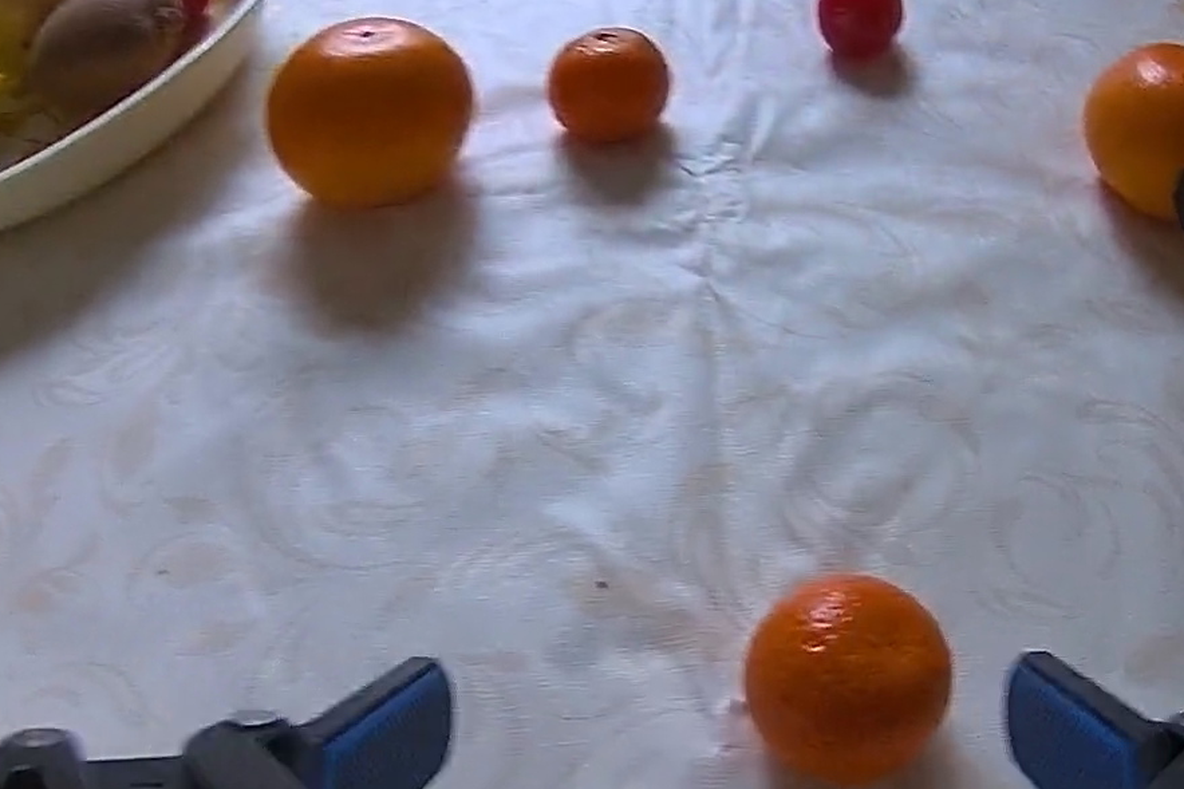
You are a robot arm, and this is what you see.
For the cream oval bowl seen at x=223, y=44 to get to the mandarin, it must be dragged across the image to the right.
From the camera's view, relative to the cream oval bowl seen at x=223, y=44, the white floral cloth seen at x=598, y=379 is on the right.
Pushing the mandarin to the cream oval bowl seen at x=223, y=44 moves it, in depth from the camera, farther
